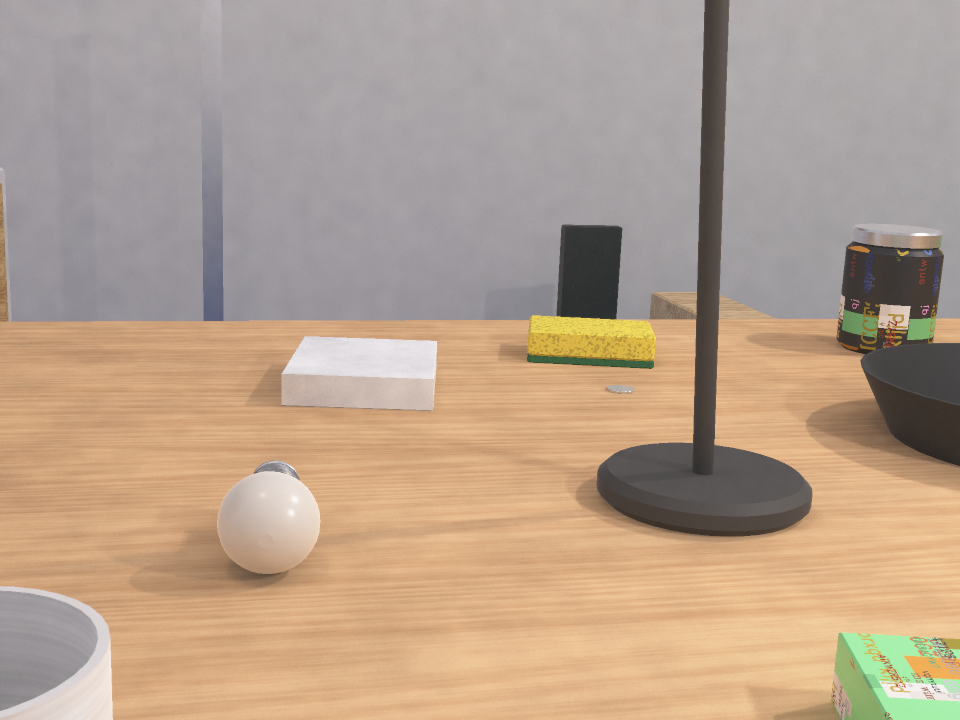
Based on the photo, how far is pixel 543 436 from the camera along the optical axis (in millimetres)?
794

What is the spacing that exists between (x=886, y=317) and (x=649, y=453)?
465mm

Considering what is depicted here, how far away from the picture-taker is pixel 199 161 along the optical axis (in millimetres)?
4202

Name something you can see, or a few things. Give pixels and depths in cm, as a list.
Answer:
- bulb [269, 520]: 53.2 cm
- jar [890, 287]: 106.9 cm

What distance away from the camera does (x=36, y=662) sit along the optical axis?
33.8 cm

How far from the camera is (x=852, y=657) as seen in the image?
1.419 ft

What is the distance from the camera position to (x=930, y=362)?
36.13 inches

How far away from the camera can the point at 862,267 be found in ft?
3.549

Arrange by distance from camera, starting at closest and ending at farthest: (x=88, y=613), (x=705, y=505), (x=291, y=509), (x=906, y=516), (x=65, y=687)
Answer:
(x=65, y=687) → (x=88, y=613) → (x=291, y=509) → (x=705, y=505) → (x=906, y=516)

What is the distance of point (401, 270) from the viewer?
419.6 centimetres

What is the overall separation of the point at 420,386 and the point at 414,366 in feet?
0.112

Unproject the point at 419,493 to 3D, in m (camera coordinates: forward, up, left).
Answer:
(0.673, -0.075, 0.034)

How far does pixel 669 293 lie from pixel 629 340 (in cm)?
161.4

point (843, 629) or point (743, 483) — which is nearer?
point (843, 629)

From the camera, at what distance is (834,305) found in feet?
13.241

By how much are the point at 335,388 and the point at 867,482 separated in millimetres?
358

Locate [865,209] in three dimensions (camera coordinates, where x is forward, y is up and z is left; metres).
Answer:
(3.956, 0.497, -1.272)

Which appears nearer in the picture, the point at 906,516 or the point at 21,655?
the point at 21,655
